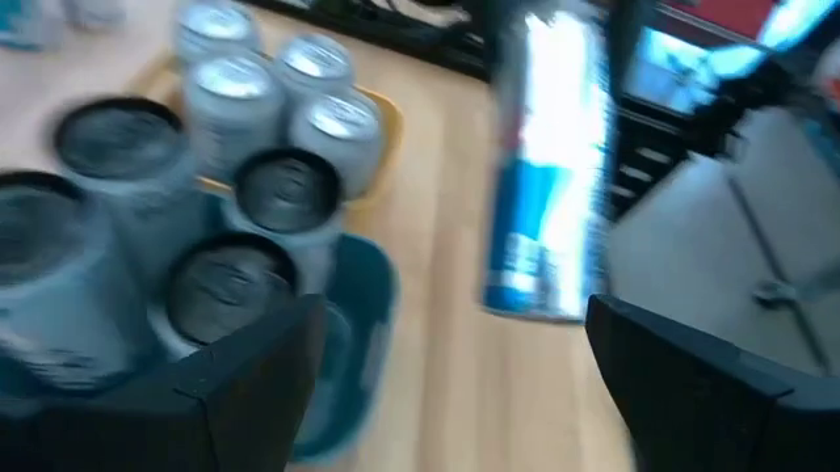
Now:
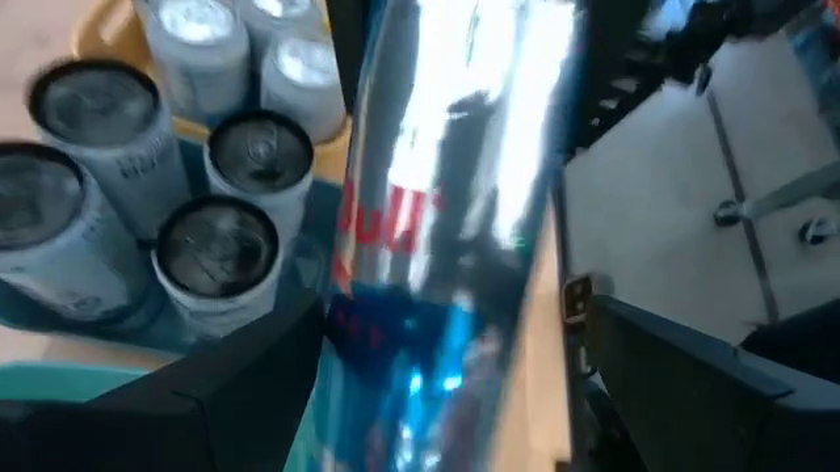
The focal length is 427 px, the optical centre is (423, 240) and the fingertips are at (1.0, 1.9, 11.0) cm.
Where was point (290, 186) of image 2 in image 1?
[319, 228]
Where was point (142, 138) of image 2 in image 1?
[160, 174]
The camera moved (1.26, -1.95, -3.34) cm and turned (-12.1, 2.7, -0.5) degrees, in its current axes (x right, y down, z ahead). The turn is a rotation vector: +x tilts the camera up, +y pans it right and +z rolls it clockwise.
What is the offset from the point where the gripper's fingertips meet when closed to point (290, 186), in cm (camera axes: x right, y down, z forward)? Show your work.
Match in image 1: (319, 228)
Lens distortion: small
Corrected for the turn = (319, 228) rotated by (12.1, -2.7, 0.5) degrees = (294, 134)
Parallax in y = 134 − 186 = -52 px
Pixels from centre = 134 − 240 = -106 px
Depth = (focal length × move down − pixels from centre × move ahead) / parallax = (427 × (-1.95) − (-106) × (-3.34)) / (-52) = (-832.65 − 354.04) / (-52) = -1186.69 / (-52) = 22.8 cm
Right of the camera = (x − centre x) × depth / focal length = (290 − 423) × 22.8 / 427 = -7.1 cm
Down from the camera = (y − centre y) × depth / focal length = (186 − 240) × 22.8 / 427 = -2.9 cm
Offset = (right, down, depth) − fingertips = (-7.1, -2.9, 22.8) − (1.0, 1.9, 11.0) = (-8.1, -4.8, 11.8) cm
If I closed now, would that point be between the fingertips? no
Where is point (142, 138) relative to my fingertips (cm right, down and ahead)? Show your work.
Match in image 1: (160, 174)
Lens distortion: small
Corrected for the turn = (160, 174) rotated by (12.1, -2.7, 0.5) degrees = (115, 71)
Parallax in y = 71 − 138 = -67 px
Pixels from centre = 71 − 240 = -169 px
Depth = (focal length × move down − pixels from centre × move ahead) / parallax = (427 × (-1.95) − (-169) × (-3.34)) / (-67) = (-832.65 − 564.46) / (-67) = -1397.11 / (-67) = 20.9 cm
Right of the camera ≈ -13.9 cm
Down from the camera ≈ -5.1 cm
Offset = (right, down, depth) − fingertips = (-13.9, -5.1, 20.9) − (1.0, 1.9, 11.0) = (-14.9, -7.0, 9.9) cm
If I closed now, would that point be between the fingertips? no
